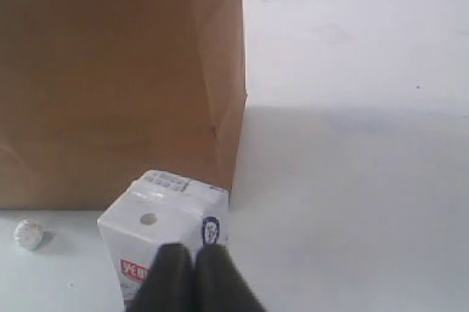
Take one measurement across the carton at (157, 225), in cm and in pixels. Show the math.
Actual span: about 6.0 cm
Edge pixels: (109, 255), (219, 187)
Span in pixels = sqrt((219 - 109)^2 + (255 - 187)^2) = 129 px
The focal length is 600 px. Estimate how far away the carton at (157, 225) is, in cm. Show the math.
Depth = focal length * actual span / span in pixels = 600 * 6.0 / 129 = 27.9 cm
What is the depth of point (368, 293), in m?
0.33
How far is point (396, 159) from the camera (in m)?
0.42
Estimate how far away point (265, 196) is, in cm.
40.4
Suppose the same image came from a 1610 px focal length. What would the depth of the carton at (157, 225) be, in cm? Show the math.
Depth = focal length * actual span / span in pixels = 1610 * 6.0 / 129 = 74.9 cm
